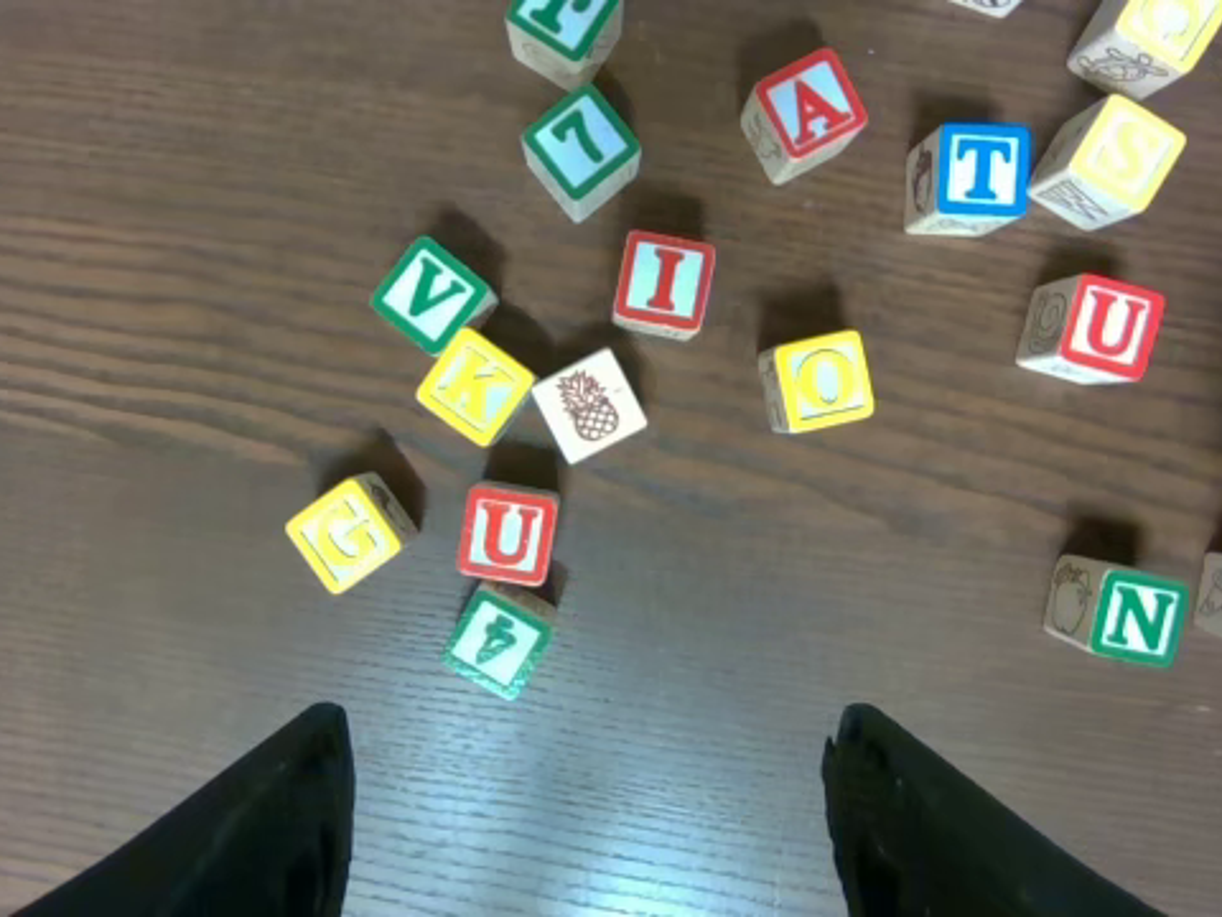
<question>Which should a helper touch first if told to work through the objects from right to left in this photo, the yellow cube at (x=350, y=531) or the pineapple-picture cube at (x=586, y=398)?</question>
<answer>the pineapple-picture cube</answer>
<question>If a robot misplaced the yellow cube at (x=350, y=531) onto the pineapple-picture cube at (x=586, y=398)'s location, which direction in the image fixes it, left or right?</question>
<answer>left</answer>
